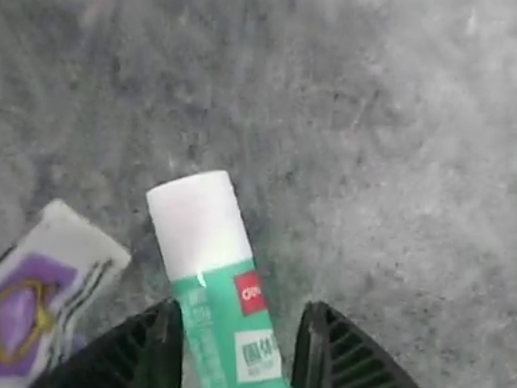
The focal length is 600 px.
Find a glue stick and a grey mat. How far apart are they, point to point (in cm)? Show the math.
Glue stick: pixel (216, 305), depth ~ 13.1 cm
Grey mat: pixel (434, 102), depth ~ 14.9 cm
Gap across the image ~ 7.1 cm
Depth gap = 14.9 - 13.1 = 1.8 cm
Straight-line distance = sqrt(gap across the image**2 + depth gap**2) = sqrt(7.1**2 + 1.8**2) = 7.3 cm
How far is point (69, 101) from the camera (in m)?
0.152
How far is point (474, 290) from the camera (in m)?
0.146
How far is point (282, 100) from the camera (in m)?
0.150
